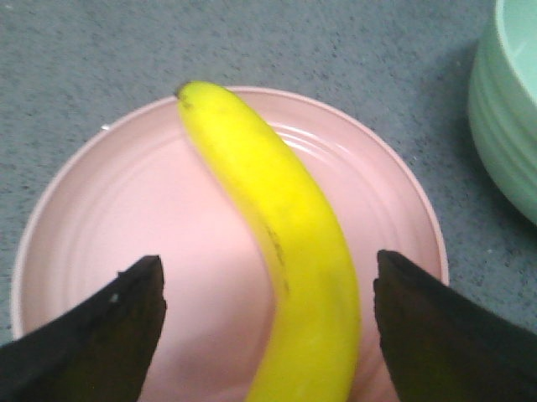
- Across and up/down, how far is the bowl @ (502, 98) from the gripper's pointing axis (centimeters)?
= right 10.8 and up 4.2
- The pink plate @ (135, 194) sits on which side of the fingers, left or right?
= left
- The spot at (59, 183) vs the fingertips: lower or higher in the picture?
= higher
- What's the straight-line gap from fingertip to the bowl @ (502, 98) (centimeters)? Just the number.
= 14.9
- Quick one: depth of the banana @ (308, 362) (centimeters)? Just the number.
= 15.5
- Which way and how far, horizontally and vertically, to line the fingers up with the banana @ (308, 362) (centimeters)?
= right 1.5 and down 4.5
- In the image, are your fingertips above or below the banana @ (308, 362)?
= above
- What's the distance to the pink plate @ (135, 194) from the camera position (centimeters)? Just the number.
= 22.8
